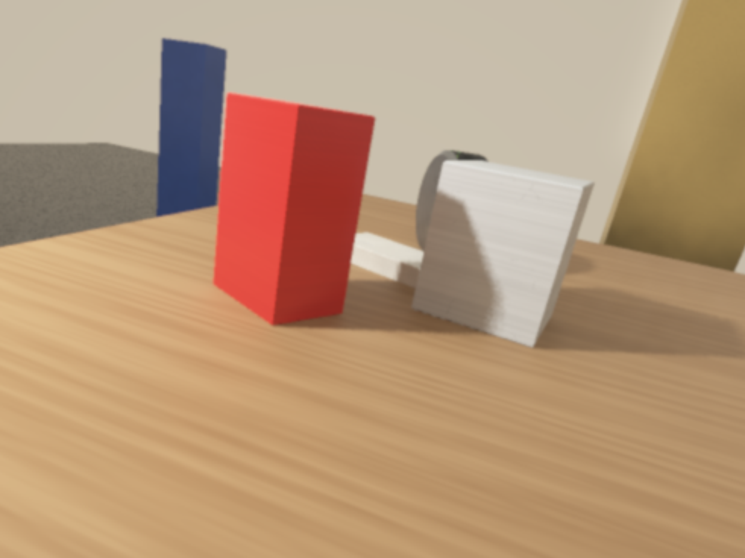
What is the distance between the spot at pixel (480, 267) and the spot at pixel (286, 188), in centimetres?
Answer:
11.6cm.
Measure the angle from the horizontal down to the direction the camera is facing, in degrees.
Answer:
17 degrees.
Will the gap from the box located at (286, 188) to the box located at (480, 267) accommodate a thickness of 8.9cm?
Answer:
No.
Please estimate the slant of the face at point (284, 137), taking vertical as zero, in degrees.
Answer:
0 degrees.
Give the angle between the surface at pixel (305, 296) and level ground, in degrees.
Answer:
90 degrees.
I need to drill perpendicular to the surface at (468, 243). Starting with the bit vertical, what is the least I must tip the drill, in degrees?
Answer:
90 degrees.
